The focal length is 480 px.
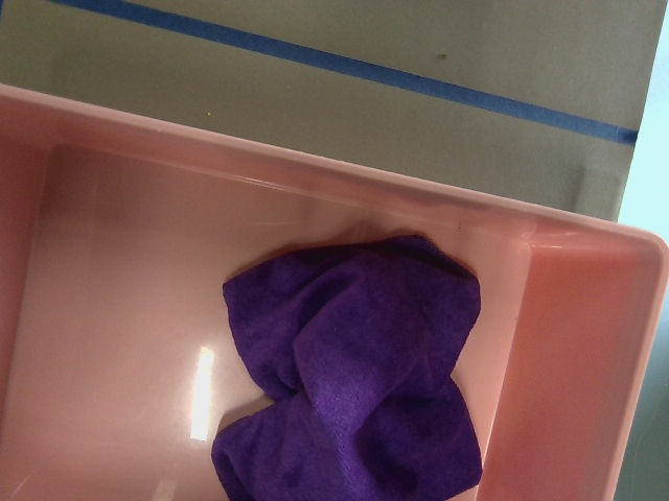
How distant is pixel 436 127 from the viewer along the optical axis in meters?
0.305

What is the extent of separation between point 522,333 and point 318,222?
15.0 cm

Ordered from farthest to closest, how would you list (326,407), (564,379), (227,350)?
1. (227,350)
2. (564,379)
3. (326,407)

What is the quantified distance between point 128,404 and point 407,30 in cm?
28.5

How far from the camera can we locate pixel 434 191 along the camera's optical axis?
204 millimetres

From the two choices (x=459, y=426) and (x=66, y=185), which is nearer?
(x=66, y=185)

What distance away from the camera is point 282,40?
0.951ft

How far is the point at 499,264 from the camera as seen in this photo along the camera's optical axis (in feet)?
1.029

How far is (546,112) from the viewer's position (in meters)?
0.312

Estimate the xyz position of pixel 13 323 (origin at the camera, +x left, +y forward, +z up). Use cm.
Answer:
(18.4, 27.5, -4.2)

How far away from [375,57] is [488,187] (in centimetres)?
10.9

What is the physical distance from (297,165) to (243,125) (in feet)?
0.334

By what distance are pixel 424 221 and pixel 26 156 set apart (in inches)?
8.99

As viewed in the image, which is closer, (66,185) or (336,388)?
(336,388)

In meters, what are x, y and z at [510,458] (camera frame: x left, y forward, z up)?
(-0.108, 0.300, -0.130)

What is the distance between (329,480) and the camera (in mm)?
246

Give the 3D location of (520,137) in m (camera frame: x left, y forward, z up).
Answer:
(-0.119, 0.312, 0.072)

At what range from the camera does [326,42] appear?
11.54 inches

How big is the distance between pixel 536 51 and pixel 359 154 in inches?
5.24

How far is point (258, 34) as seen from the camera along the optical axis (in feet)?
0.945

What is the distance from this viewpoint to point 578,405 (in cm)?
25.3

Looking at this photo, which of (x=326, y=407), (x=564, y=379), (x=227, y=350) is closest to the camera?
(x=326, y=407)
